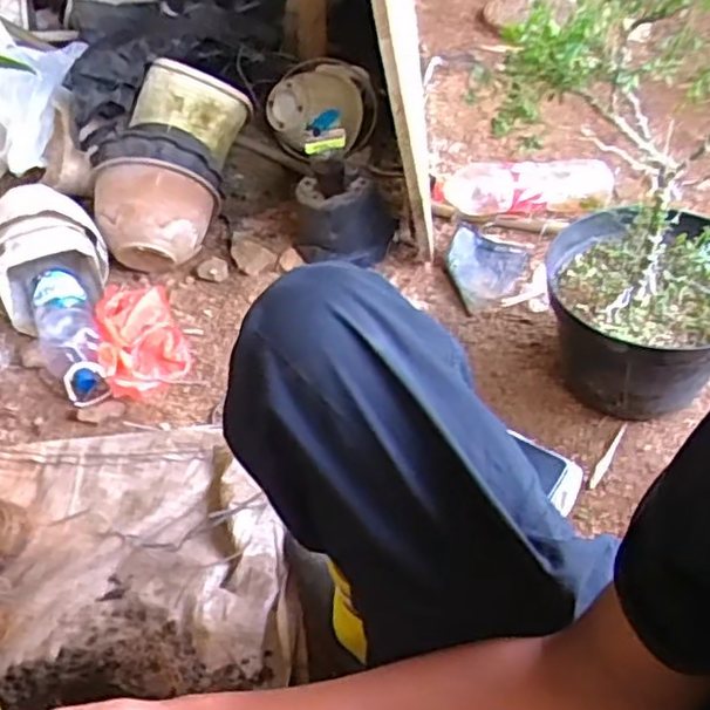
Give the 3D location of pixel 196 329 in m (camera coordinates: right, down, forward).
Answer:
(-0.262, -0.042, 1.228)

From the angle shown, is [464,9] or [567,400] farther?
[464,9]

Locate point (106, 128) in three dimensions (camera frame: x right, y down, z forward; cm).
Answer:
(-43.4, -39.6, 130.0)

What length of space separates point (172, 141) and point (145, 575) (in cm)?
73.0

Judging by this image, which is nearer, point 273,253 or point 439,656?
point 439,656

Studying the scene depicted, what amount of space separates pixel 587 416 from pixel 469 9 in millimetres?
1288

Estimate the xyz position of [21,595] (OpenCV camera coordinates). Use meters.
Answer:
(-0.397, 0.287, 0.887)

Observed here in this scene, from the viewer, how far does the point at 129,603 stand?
0.898 meters

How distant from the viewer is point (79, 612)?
0.894 m

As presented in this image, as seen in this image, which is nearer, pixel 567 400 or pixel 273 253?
pixel 567 400

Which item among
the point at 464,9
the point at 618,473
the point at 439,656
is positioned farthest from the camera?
the point at 464,9

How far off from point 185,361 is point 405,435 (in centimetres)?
76.6

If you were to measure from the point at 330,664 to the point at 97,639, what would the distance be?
0.908 feet

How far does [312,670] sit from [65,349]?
62.6 centimetres

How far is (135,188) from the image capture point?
3.908 ft

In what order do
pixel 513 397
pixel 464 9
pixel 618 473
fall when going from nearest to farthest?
pixel 618 473 → pixel 513 397 → pixel 464 9

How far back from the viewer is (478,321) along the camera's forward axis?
1175mm

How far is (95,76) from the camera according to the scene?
1331mm

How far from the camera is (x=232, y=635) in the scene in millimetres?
855

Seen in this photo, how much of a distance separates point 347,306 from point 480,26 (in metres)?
1.538

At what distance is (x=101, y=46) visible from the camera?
54.70 inches

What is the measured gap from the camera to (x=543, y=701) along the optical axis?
0.442 meters

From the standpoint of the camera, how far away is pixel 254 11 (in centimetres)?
158.8
